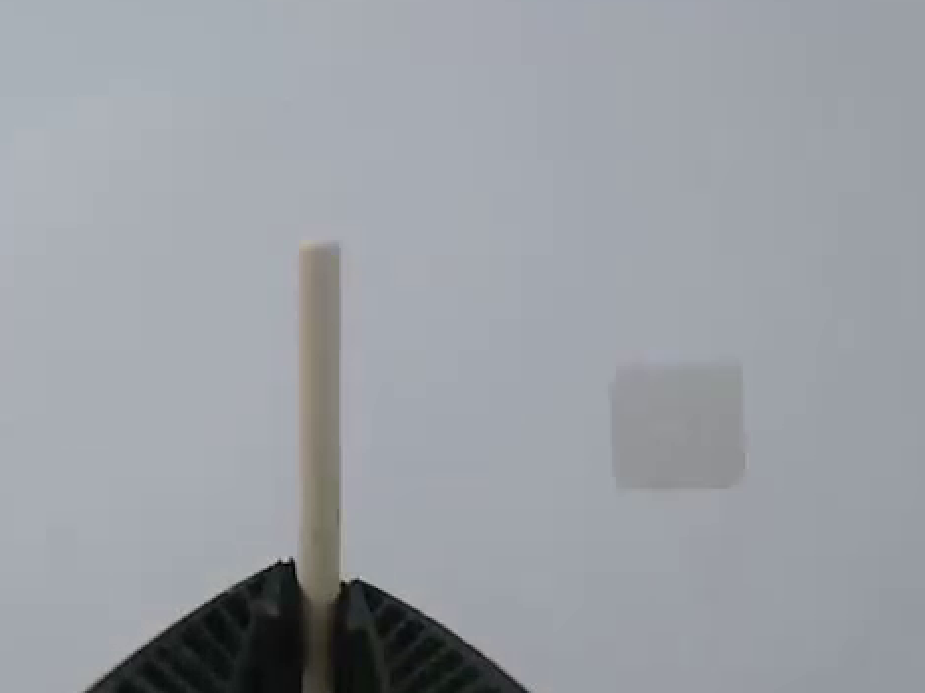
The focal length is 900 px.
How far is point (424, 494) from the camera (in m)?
0.416
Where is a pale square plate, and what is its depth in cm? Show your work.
Pixel: (680, 426)
Opposite edges: (676, 362), (679, 489)
Size in pixels = sqrt((679 - 676)^2 + (489 - 362)^2) = 127 px
Actual size ≈ 5.3 cm
Depth = focal length * actual size / size in pixels = 900 * 5.3 / 127 = 37.6 cm
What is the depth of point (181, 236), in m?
0.448
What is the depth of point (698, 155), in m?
0.378
